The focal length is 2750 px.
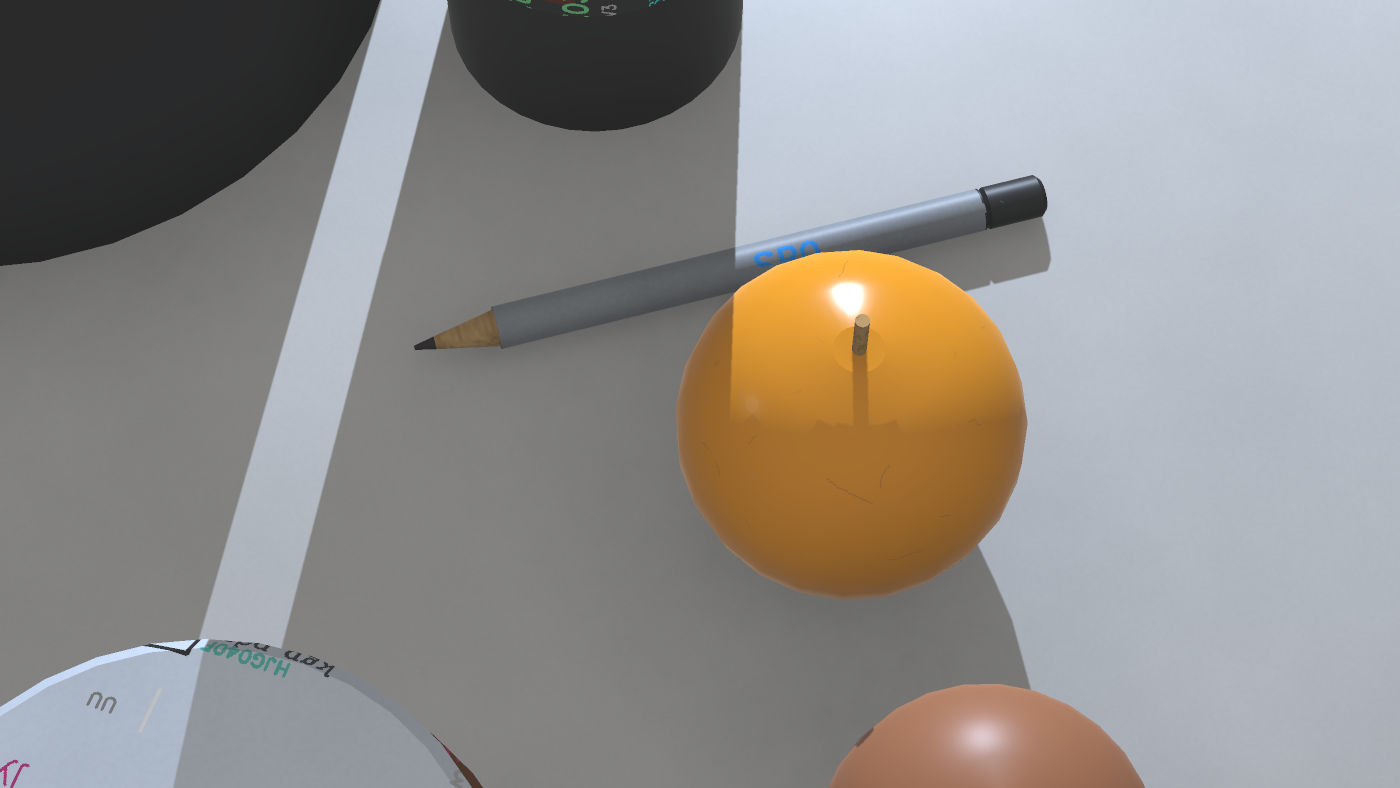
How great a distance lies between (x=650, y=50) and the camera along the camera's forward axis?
20.77 inches

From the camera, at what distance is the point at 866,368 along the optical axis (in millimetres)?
461

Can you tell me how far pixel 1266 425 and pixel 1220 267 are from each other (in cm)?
3.5

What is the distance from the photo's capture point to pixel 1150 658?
1.636 feet

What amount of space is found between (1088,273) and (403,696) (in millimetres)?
156

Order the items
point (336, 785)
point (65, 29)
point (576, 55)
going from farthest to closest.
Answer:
1. point (576, 55)
2. point (65, 29)
3. point (336, 785)

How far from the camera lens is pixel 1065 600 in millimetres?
504

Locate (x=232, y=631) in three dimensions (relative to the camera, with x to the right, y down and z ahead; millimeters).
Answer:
(-85, 43, 501)

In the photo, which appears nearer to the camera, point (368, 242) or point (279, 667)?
point (279, 667)

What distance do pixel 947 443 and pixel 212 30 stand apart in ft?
0.506

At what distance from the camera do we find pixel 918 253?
537 millimetres

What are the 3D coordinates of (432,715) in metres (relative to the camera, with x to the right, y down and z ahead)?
(-0.048, 0.058, 0.493)

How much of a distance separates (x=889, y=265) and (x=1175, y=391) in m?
0.077

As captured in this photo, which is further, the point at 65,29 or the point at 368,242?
the point at 368,242

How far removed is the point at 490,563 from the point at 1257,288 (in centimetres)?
15.8

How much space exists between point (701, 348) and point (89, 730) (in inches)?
6.41

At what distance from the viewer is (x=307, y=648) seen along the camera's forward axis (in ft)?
1.637

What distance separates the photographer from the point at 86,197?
52.0 cm

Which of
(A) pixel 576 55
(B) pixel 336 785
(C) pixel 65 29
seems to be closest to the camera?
(B) pixel 336 785

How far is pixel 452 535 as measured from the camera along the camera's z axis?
0.509 metres

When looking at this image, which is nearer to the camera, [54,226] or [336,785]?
[336,785]

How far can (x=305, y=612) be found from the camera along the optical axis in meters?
0.502

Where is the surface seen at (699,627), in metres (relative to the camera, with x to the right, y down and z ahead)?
(0.000, 0.043, 0.501)
